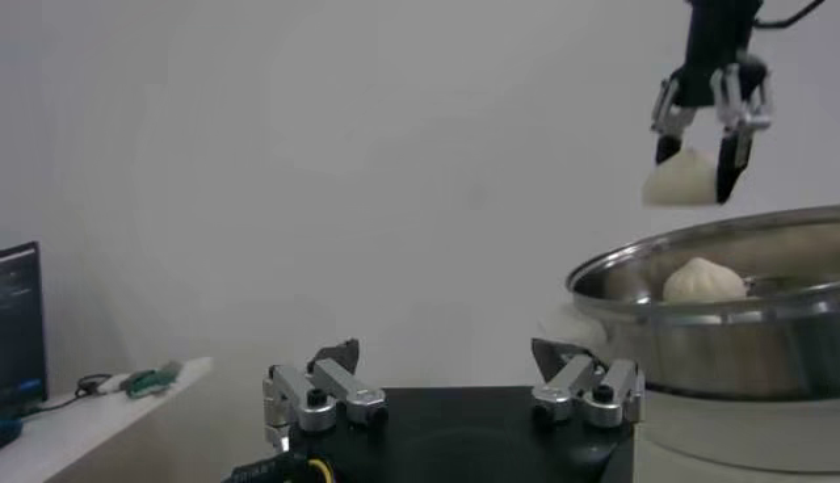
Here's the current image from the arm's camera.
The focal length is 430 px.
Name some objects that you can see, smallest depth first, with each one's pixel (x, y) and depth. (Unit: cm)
1. metal steamer pot: [755, 381]; 29.3 cm
2. green object: [139, 385]; 55.0 cm
3. black computer monitor: [22, 358]; 66.3 cm

